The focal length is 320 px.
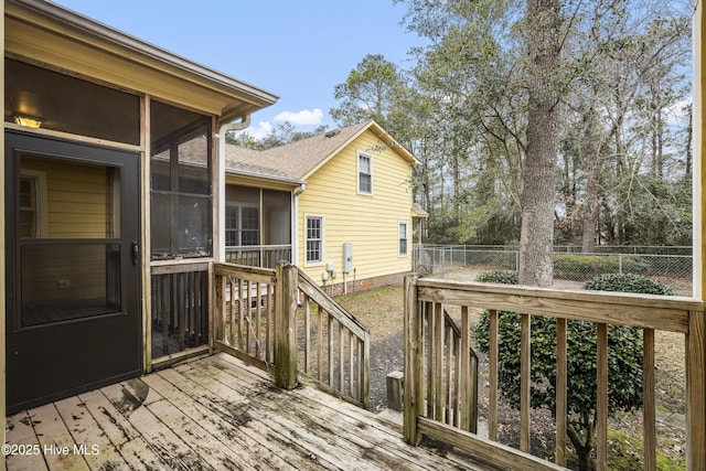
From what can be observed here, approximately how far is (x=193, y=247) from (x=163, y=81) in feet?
5.35

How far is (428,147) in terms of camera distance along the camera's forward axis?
6.26 meters

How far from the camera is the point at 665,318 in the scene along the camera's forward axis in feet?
4.33

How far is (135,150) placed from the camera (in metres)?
2.99

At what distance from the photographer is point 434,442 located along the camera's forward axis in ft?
6.77

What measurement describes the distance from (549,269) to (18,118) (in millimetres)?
6004

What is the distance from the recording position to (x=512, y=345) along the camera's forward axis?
9.66 feet

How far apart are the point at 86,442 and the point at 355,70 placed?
2085cm

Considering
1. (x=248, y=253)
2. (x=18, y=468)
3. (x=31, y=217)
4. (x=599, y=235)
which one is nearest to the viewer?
(x=18, y=468)

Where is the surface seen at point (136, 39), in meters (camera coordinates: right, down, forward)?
(-1.70, -1.54, 2.52)

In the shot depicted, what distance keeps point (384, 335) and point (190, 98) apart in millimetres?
4809

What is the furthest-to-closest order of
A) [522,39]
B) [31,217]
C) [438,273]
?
[438,273], [522,39], [31,217]

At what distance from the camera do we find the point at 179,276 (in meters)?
3.35

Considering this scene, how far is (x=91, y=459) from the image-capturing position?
1909 millimetres

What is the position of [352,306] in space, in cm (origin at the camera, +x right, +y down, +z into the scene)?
(-1, 179, 815)

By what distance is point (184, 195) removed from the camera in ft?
11.1

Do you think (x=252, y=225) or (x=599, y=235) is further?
(x=599, y=235)

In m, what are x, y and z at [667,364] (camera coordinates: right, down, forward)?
(4.72, 1.94, 4.82)

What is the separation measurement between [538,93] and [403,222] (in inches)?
316

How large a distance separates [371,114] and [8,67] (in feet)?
61.4

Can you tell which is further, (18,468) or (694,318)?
(18,468)

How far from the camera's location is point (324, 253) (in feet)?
29.5

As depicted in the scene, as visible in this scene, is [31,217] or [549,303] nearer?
[549,303]
